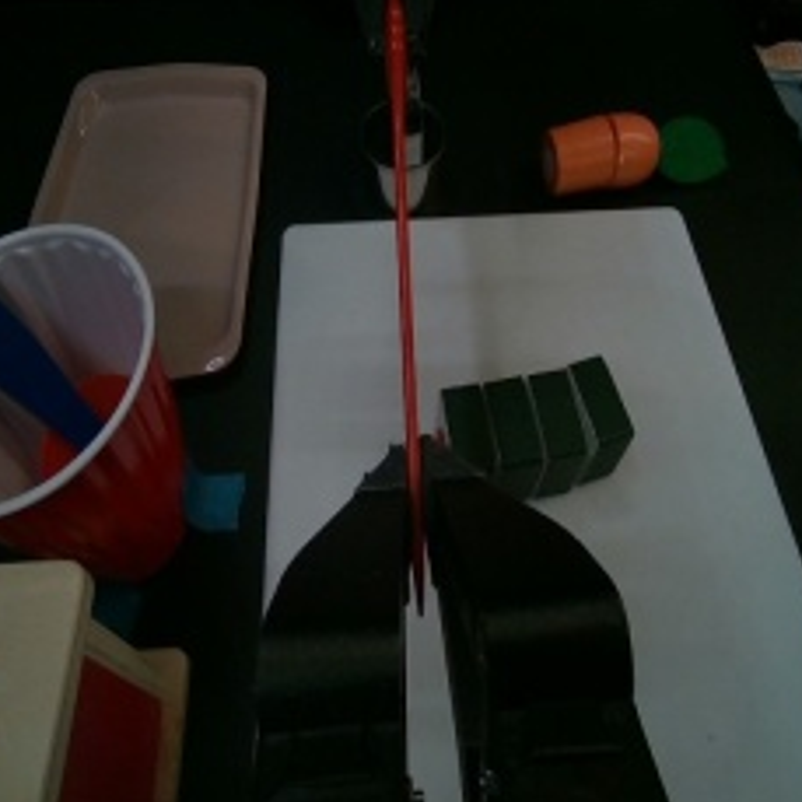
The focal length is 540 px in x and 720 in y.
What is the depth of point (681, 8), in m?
0.440
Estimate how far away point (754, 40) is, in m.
0.455
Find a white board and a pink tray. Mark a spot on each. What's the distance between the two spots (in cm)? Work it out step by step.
White board: at (740, 688), depth: about 23.5 cm
Pink tray: at (162, 159), depth: about 37.2 cm
Gap in the image plane: about 38.2 cm
Depth gap = 37.2 - 23.5 = 13.7 cm
Distance = sqrt(gap in the image plane^2 + depth gap^2) = sqrt(38.2^2 + 13.7^2) = 40.6 cm
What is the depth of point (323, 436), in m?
0.287
